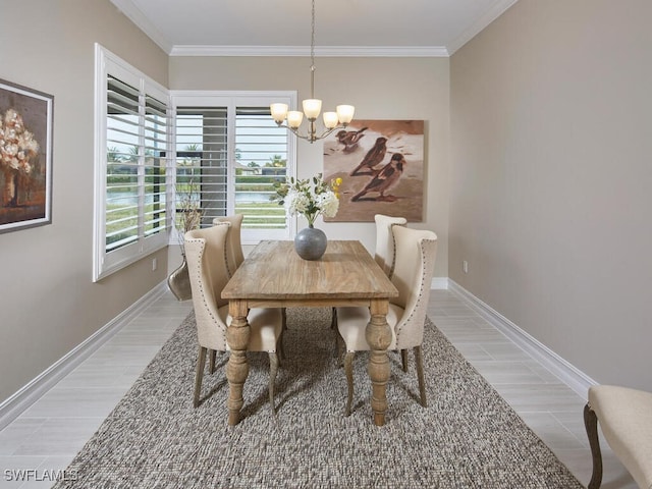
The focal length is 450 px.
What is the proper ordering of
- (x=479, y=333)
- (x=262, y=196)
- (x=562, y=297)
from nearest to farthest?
(x=562, y=297) < (x=479, y=333) < (x=262, y=196)

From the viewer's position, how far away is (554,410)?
8.43 feet

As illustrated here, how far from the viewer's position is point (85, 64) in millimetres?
3172

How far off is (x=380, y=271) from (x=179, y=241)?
3204 millimetres

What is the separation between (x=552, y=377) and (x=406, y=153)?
307 centimetres

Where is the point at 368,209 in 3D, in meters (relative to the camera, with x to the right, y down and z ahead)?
(0.51, -0.42, 5.33)

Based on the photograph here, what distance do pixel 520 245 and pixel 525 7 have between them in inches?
73.2

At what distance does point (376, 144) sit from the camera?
5.26 meters

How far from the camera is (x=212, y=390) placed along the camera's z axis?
2.76 metres

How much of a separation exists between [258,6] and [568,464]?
4.01 metres

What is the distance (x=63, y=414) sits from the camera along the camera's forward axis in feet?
8.14

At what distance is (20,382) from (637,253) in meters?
3.46

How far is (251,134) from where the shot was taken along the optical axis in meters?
5.22

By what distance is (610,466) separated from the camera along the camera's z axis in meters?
2.07

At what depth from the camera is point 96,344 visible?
3.43m

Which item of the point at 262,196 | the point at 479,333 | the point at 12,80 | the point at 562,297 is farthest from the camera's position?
the point at 262,196

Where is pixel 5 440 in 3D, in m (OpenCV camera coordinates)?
(-1.60, 0.98, 2.22)

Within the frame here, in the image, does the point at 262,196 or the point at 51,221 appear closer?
the point at 51,221

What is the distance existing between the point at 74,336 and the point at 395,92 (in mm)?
4133

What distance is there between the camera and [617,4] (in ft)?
8.08

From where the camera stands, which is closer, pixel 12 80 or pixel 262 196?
pixel 12 80

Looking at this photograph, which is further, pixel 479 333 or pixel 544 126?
pixel 479 333

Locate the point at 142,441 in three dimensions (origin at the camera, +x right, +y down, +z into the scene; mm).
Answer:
(-912, 978, 2209)
